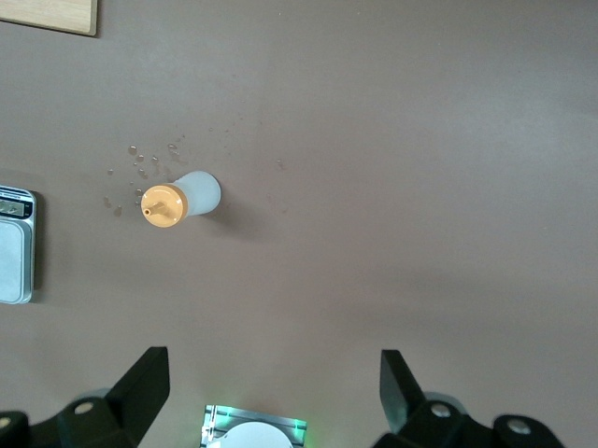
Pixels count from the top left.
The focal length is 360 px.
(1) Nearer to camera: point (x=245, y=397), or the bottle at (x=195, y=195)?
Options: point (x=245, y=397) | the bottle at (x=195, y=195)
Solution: the bottle at (x=195, y=195)
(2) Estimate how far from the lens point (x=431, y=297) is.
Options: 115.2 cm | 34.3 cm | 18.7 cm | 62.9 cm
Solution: 62.9 cm
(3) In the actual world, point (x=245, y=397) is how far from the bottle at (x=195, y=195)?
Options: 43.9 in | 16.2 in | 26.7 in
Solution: 16.2 in
